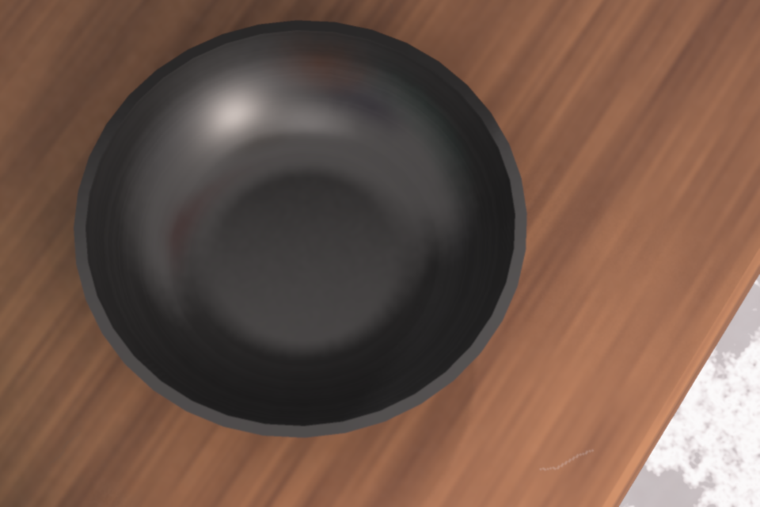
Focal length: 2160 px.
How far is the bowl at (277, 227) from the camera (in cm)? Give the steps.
Actual size ≈ 11.5 cm
Endpoints: (75, 218), (525, 239)
Size in pixels = sqrt((525 - 75)^2 + (239 - 218)^2) = 450 px
Depth = focal length * actual size / size in pixels = 2160 * 11.5 / 450 = 55.2 cm
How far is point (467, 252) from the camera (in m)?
0.566
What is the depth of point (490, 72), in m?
0.599
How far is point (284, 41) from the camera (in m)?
0.574
